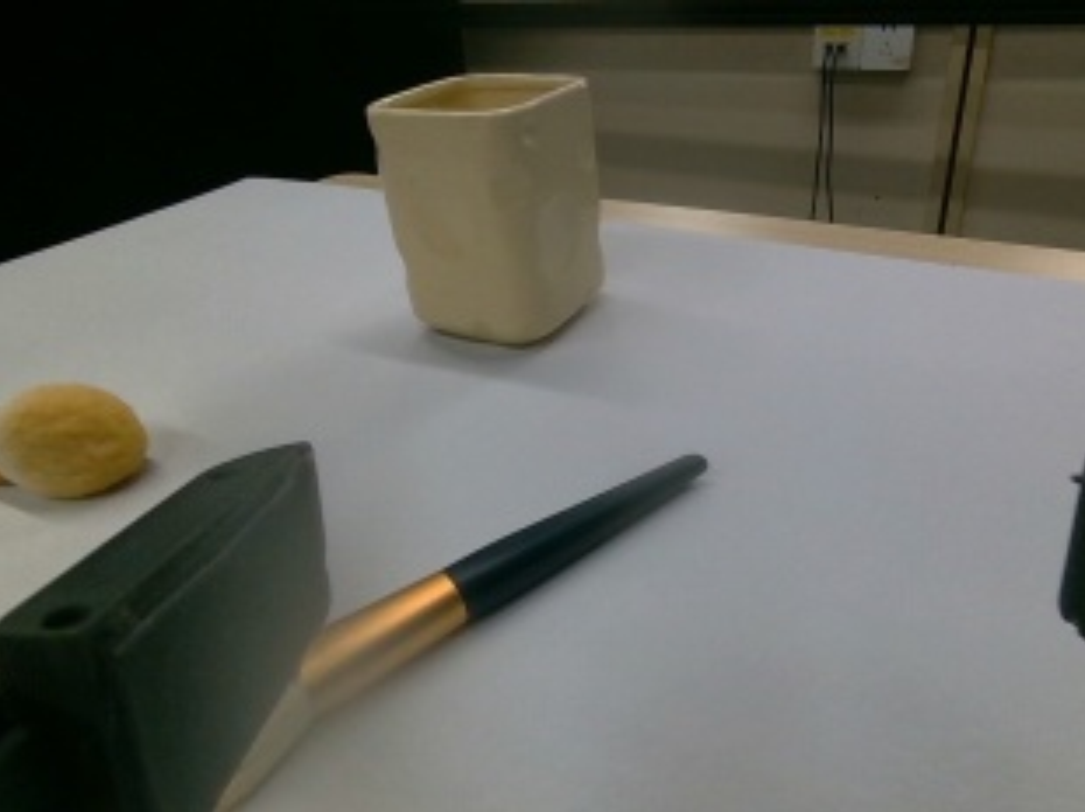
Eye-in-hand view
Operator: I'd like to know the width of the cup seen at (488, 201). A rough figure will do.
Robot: 10 centimeters
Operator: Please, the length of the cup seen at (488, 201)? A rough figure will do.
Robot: 14 centimeters end to end.
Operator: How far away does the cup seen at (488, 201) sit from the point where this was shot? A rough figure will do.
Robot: I'd estimate 32 centimeters.
